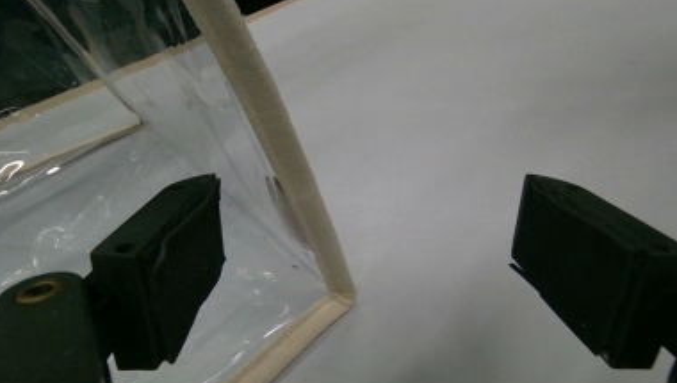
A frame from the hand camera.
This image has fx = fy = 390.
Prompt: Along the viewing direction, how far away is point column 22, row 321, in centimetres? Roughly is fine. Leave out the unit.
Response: 6

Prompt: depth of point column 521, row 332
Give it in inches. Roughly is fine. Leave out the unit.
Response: 5

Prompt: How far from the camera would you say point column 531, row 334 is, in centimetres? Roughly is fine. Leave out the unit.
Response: 14

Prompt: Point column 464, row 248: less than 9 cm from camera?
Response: no

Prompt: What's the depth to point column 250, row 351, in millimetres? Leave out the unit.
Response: 149

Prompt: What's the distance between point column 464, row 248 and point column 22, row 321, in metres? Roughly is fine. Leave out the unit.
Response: 0.15

